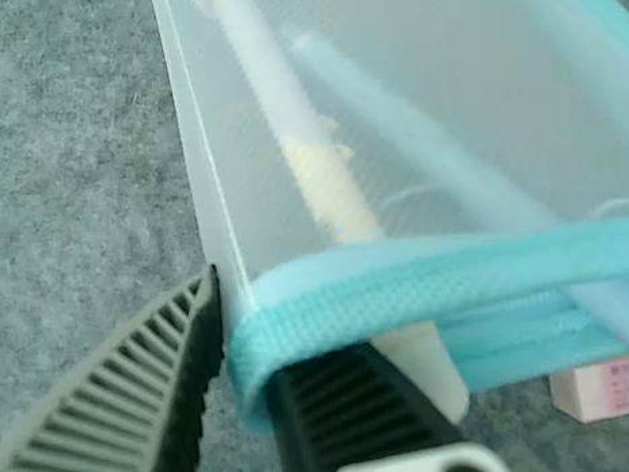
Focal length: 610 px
<question>The surface at (443, 184) — depth? No need to be exact. Reply in plain English.</question>
<answer>Seen from the camera, the surface at (443, 184) lies at a depth of 160mm.</answer>
<question>Say which is nearer to the lens: the surface at (260, 262) or the white pen @ (264, 91). Reply in plain English.</question>
<answer>Checking the surface at (260, 262) against the white pen @ (264, 91), the one with less depth is the surface at (260, 262).</answer>
<question>How far back from the lens is the surface at (340, 78)? No need to be exact. Reply in plain English.</question>
<answer>The surface at (340, 78) sits 168mm from the camera.</answer>
<question>Tell me the distance from the viewpoint to the surface at (131, 364). No need to be exact. Reply in plain English.</question>
<answer>In camera coordinates, the surface at (131, 364) has a depth of 100mm.</answer>
